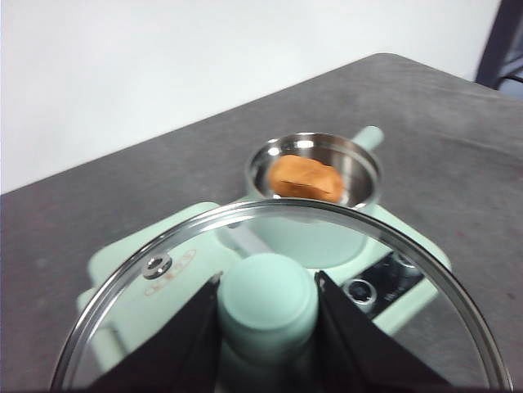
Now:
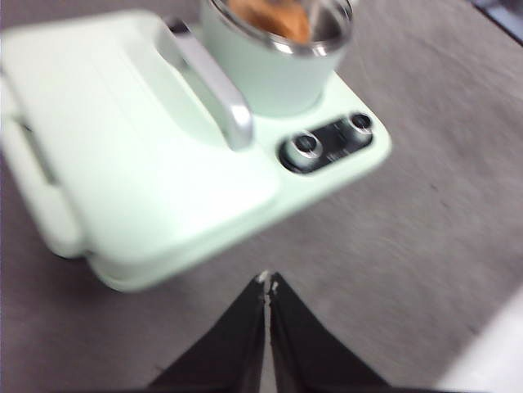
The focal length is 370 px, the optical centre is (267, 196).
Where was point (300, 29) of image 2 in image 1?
[334, 187]
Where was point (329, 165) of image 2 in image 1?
[390, 305]
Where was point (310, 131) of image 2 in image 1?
[361, 276]
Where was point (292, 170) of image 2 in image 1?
hidden
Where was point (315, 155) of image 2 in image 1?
[372, 299]
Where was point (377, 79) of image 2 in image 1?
[422, 192]
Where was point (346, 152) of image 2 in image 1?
[402, 289]
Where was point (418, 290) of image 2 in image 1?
out of view
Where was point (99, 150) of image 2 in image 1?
hidden
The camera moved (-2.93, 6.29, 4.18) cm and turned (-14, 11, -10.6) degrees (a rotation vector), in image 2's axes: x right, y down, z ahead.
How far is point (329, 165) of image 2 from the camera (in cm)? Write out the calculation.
In image 1: (390, 305)
Lens distortion: small
With the camera's turn undone = (390, 305) rotated by (14, -11, 10.6) degrees = (299, 222)
Shift in y = 222 - 165 = 57 px
Pixels from centre = 222 - 196 = 26 px
Depth = (focal length * move down - pixels from centre * move ahead) / shift = (370 * 6.29 - 26 * 4.18) / 57 = (2327.3 - 108.68) / 57 = 2218.62 / 57 = 38.9 cm
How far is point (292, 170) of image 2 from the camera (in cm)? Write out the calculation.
In image 1: hidden, so can't triangulate
Estimated depth ≈ 37.2 cm
